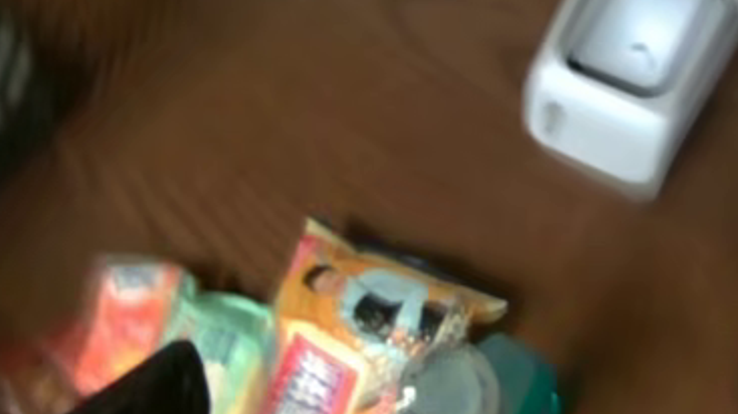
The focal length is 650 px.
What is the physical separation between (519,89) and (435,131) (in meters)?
0.067

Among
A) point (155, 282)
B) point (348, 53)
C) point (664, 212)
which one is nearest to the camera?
point (664, 212)

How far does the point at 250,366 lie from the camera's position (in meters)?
0.370

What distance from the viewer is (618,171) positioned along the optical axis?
0.383m

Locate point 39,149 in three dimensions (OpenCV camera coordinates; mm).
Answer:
(-250, -46, 534)

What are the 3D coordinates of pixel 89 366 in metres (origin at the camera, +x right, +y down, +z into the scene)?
(-0.159, 0.091, 0.410)

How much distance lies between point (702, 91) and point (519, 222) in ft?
0.457

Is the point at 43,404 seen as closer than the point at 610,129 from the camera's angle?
No

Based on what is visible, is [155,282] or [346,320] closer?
[346,320]

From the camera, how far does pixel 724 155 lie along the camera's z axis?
0.383 meters

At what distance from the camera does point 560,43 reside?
1.212 ft

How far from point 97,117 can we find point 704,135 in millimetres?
448

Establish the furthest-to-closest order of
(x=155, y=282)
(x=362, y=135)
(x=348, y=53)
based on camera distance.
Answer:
(x=348, y=53) > (x=362, y=135) > (x=155, y=282)

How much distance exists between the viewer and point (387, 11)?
0.506m

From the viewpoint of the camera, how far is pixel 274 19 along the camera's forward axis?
0.533 m

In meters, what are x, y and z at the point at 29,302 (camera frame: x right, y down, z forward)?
(-0.223, 0.062, 0.473)

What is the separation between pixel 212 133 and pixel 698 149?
341mm

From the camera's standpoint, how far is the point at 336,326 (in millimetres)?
341

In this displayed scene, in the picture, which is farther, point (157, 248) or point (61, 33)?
point (61, 33)

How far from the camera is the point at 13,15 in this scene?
24.23 inches

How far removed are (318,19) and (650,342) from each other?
0.344 meters

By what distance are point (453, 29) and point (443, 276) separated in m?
0.196

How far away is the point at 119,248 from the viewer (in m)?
0.473
